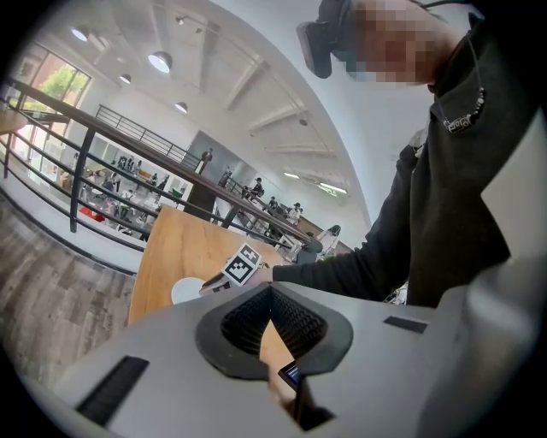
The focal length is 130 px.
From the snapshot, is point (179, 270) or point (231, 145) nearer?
point (179, 270)

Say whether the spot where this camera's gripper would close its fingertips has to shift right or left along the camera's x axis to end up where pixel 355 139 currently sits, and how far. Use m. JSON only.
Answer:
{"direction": "right", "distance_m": 1.010}

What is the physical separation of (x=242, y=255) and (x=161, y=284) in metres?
0.298

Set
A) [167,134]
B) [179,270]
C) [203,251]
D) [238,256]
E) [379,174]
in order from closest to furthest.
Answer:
1. [238,256]
2. [179,270]
3. [203,251]
4. [379,174]
5. [167,134]

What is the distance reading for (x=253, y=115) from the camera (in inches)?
140.94

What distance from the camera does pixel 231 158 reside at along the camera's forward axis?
194.63 inches

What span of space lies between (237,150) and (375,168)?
4.861 m

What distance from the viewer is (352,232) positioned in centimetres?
392.8

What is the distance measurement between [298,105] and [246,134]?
309.3cm

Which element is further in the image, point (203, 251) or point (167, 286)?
point (203, 251)

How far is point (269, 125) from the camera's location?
360.5 centimetres

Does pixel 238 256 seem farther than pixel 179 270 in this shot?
No

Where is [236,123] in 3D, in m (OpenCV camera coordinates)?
(-1.403, -3.913, 4.223)

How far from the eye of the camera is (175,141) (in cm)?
359.3

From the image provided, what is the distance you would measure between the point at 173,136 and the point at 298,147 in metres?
4.473

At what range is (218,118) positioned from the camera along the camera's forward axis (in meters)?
3.838

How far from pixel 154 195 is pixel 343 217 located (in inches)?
308.27

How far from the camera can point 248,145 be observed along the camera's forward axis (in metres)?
4.885

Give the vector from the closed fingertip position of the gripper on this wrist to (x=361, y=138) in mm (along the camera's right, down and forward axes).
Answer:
(1141, -1156, 1181)

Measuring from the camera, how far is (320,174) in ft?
13.618

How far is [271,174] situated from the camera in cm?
589.6

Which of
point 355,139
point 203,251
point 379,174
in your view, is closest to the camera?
point 203,251

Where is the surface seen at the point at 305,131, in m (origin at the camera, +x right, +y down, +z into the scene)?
(0.889, -2.487, 2.993)

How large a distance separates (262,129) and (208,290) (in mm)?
5169

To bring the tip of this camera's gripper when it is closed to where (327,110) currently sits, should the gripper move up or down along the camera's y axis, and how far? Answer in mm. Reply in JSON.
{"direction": "up", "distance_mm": 1092}

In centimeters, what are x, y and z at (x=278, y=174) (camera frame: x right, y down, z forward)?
(28.0, -236.6, 602.4)

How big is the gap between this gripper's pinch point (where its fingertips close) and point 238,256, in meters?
0.230
